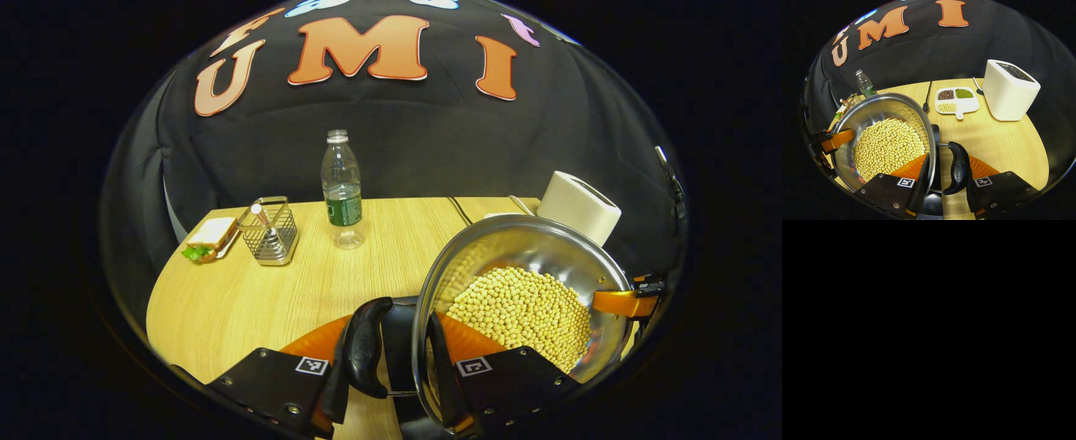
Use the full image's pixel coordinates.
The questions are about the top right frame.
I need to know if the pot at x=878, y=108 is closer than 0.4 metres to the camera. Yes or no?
Yes.
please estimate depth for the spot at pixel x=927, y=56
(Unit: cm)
46.7 centimetres.
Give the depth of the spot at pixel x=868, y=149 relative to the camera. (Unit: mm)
199 millimetres.
